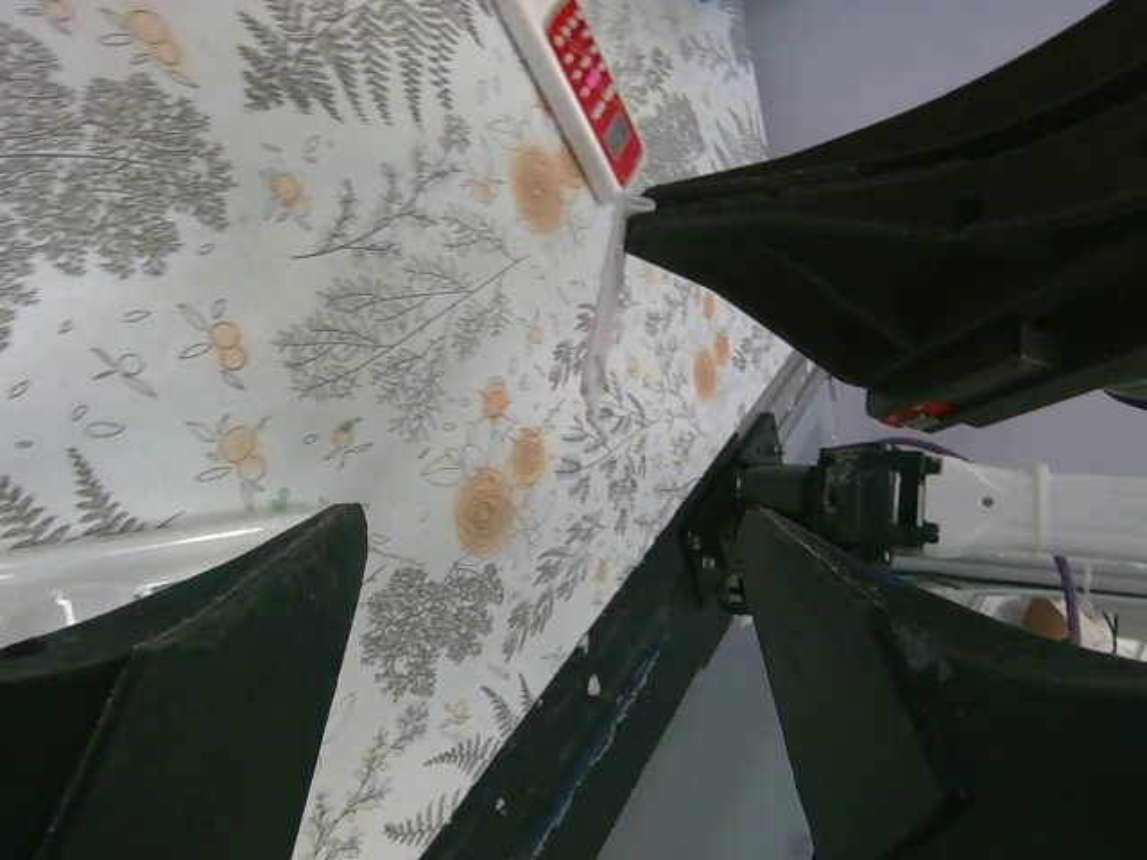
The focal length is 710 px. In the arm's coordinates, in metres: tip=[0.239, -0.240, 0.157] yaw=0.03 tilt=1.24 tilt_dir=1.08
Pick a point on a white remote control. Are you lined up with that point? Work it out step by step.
White remote control: at (556, 43)
Going straight down, the gripper lands at: (208, 512)
Gap right in the picture ≈ 0.153 m
Gap up in the picture ≈ 0.237 m
Picture right, in the arm's axes = (cos(yaw), sin(yaw)) = (cos(0.03), sin(0.03)) = (1.000, 0.030)
Picture up, in the arm's axes = (-sin(yaw), cos(yaw)) = (-0.030, 1.000)
Move = gap right × picture right + gap up × picture up = 0.153 × (1.000, 0.030) + 0.237 × (-0.030, 1.000) = (0.146, 0.242) m
Goal = tip + move = (0.239, -0.240) + (0.146, 0.242) = (0.385, 0.002) m
Distance to move = √(0.146² + 0.242²) = 0.283 m
Lined up (within 0.02 m)? 0.283 ≥ 0.02, so no
